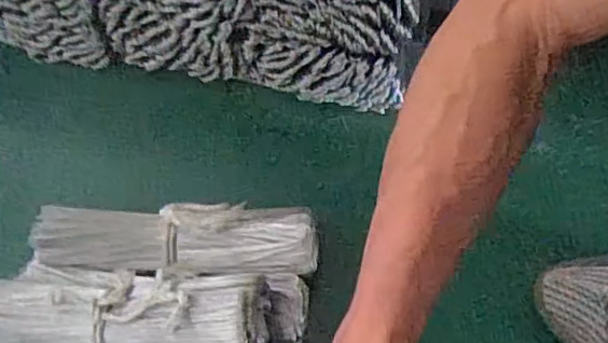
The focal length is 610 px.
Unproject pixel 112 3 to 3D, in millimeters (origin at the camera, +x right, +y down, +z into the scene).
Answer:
(-207, -182, 663)

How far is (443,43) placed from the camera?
1.170ft

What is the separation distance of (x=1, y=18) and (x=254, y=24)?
30.6 centimetres

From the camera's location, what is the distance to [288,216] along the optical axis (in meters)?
0.552

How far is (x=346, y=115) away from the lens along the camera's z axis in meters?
0.686

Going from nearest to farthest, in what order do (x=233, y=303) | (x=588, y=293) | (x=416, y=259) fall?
(x=416, y=259), (x=233, y=303), (x=588, y=293)

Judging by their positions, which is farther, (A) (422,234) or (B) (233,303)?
(B) (233,303)

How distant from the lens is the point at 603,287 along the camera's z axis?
533 millimetres

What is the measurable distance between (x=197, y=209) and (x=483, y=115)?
0.303 m

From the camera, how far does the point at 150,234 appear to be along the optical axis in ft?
1.821

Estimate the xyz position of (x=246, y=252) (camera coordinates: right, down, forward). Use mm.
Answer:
(-51, 72, 542)

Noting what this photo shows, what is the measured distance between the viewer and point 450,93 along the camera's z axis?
33.6 cm

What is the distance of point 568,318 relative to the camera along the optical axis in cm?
52.7

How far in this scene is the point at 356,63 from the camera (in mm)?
628

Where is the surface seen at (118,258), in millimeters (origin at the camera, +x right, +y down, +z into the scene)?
(-168, 78, 553)

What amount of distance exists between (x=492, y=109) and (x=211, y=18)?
37.9cm

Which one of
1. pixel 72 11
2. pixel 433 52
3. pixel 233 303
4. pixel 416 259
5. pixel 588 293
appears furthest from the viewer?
pixel 72 11

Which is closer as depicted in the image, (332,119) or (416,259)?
(416,259)

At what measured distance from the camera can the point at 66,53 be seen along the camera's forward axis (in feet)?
2.322

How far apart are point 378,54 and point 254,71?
0.452 feet

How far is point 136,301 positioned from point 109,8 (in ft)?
1.138

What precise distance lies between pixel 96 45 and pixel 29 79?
0.117 meters
